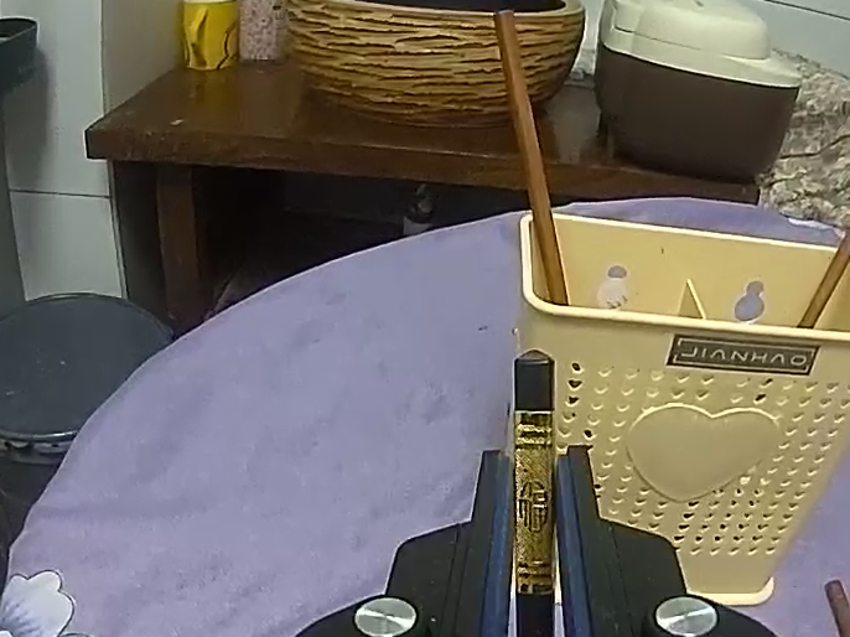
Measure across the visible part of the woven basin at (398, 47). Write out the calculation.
Physical size ≈ 33.6 cm
Opposite edges: (291, 37), (572, 62)
Apparent size = sqrt((572 - 291)^2 + (62 - 37)^2) = 282 px
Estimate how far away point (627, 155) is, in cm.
84.3
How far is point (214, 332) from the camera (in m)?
0.44
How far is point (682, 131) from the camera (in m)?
0.80
